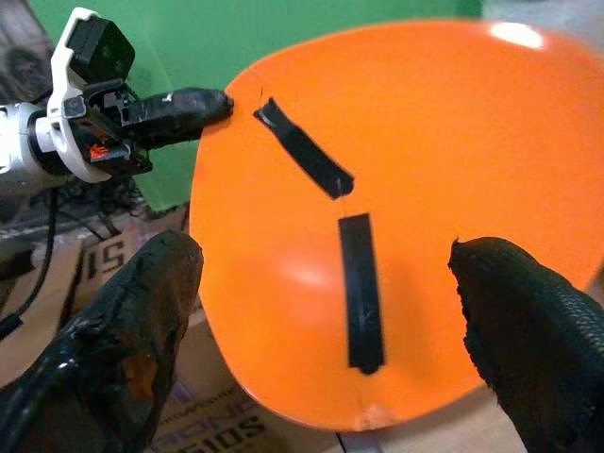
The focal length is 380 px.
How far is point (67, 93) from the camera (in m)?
0.253
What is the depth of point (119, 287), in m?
0.071
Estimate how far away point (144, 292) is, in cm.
7.3
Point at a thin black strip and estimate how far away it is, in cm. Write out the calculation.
Location: (332, 178)
Edge pixels: (295, 159), (312, 141)
Apparent span = sqrt((312 - 295)**2 + (159 - 141)**2) = 25 px
True span ~ 1.7 cm
Depth = focal length * true span / apparent span = 380 * 1.7 / 25 = 25.8 cm
